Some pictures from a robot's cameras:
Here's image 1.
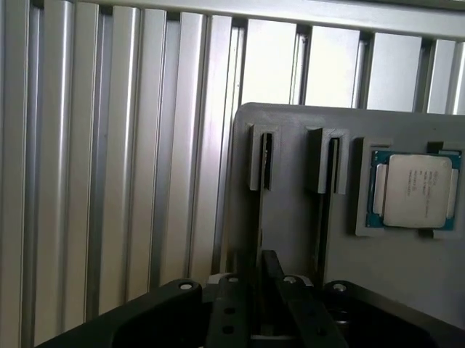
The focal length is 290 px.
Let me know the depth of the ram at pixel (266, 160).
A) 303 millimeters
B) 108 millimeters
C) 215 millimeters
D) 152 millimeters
D
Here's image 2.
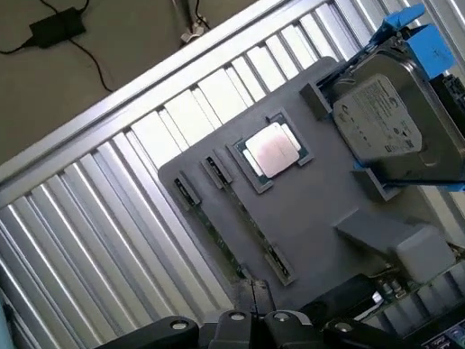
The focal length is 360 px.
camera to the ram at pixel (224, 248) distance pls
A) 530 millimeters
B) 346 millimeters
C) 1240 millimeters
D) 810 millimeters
B
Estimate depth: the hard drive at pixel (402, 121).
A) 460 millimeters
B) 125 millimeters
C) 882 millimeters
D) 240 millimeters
D
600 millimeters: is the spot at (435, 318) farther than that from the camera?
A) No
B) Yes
A
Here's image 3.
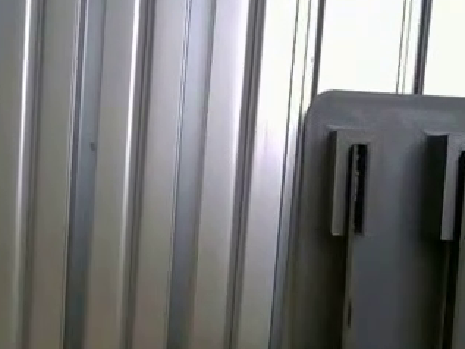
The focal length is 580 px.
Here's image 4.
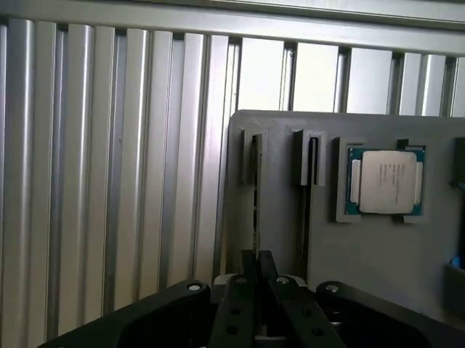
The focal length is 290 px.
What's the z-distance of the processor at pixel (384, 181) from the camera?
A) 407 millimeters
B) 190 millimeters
B
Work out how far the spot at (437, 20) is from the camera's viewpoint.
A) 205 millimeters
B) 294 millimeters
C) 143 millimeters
A
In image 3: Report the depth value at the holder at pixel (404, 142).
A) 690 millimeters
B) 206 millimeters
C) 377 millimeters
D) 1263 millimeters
B
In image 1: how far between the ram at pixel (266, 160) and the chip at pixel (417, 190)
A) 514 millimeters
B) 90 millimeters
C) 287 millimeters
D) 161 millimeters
B
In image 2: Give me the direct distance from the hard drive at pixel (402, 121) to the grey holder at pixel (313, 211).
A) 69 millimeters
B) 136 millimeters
B
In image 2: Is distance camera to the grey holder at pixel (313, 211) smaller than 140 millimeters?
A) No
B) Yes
A
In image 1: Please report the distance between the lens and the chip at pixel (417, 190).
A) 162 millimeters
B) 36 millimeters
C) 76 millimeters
A
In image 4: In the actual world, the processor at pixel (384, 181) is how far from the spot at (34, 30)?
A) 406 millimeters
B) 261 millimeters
B
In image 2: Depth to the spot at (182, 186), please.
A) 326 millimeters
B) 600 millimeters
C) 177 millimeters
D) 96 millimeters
A
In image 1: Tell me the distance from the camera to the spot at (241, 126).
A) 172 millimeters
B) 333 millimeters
A
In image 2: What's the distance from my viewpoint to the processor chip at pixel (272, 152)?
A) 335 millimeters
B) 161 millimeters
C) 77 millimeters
A
